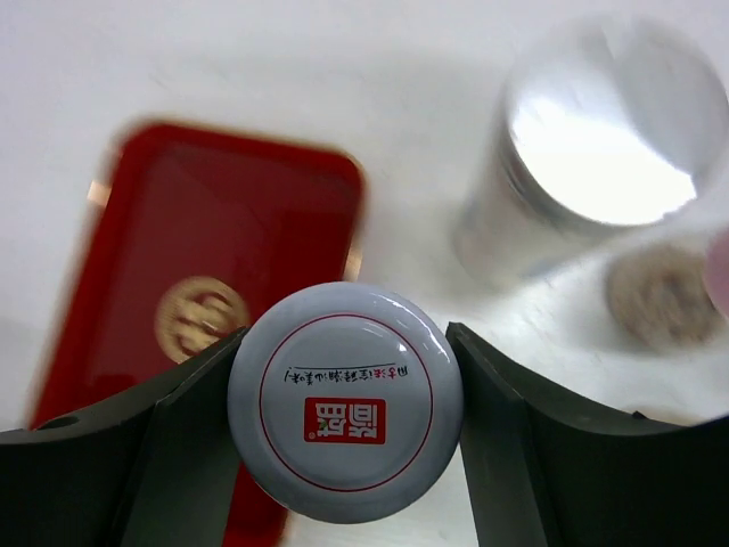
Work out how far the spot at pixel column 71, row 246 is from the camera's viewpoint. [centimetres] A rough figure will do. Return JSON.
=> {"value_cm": 30}
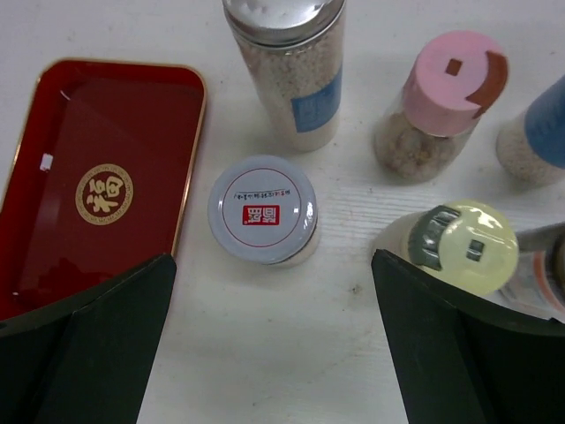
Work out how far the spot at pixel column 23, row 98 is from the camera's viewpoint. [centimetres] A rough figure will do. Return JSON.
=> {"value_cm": 34}
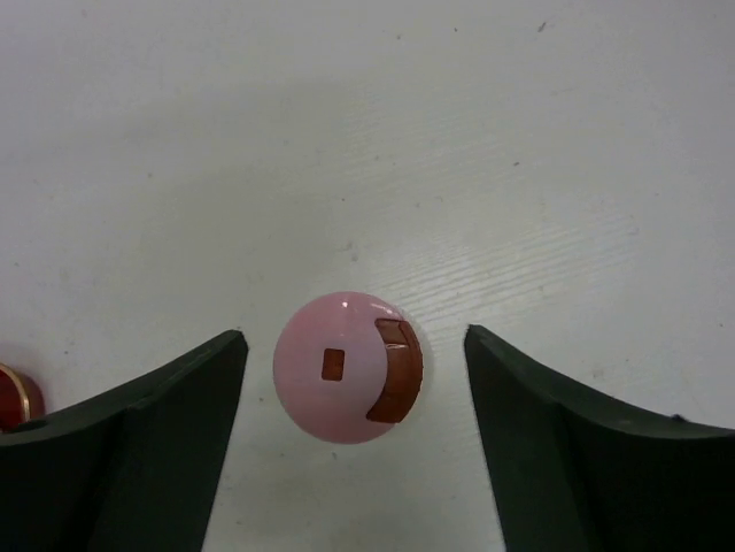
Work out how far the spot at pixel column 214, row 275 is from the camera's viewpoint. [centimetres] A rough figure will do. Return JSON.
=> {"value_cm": 26}
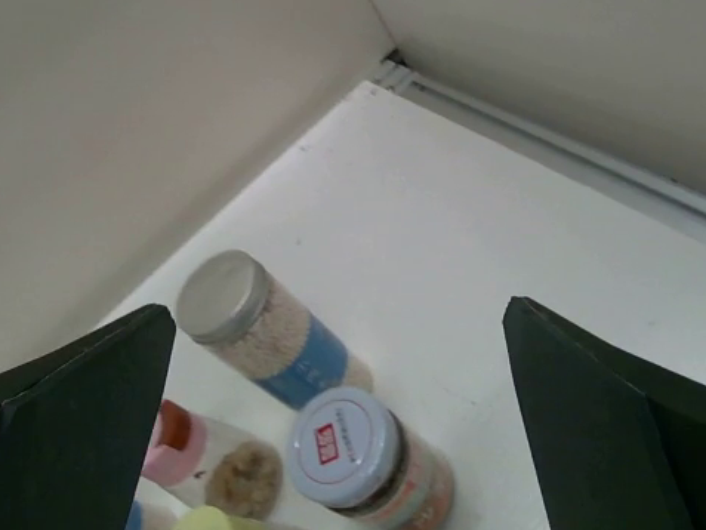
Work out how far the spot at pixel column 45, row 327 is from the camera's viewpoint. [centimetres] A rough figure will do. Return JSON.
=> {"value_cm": 65}
